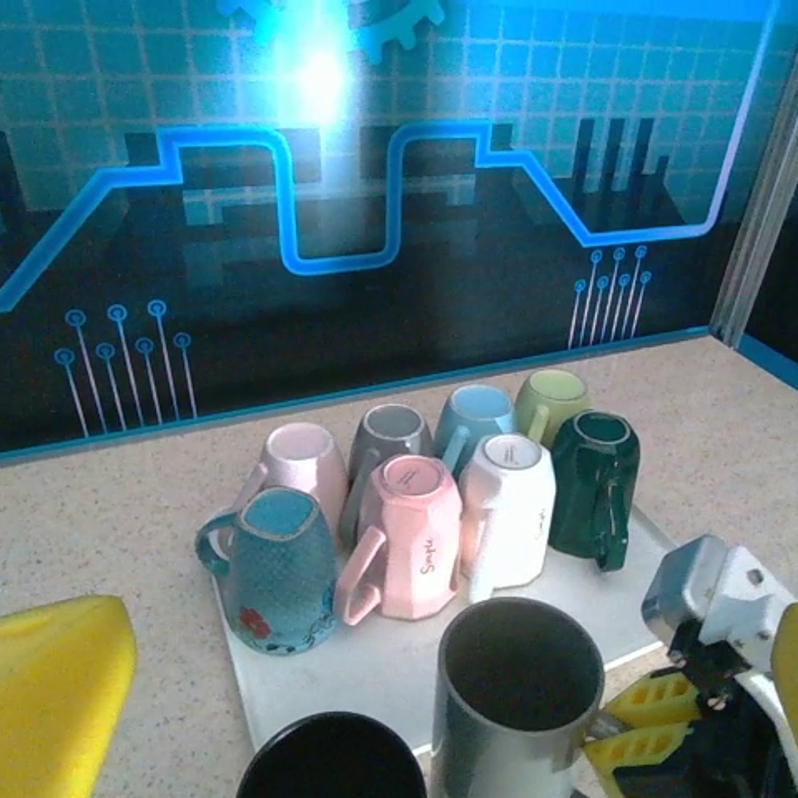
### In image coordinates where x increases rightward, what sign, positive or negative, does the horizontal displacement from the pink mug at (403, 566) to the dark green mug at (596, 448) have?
positive

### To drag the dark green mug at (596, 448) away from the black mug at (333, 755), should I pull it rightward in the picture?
yes

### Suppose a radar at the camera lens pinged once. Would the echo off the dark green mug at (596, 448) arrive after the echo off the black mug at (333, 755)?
yes

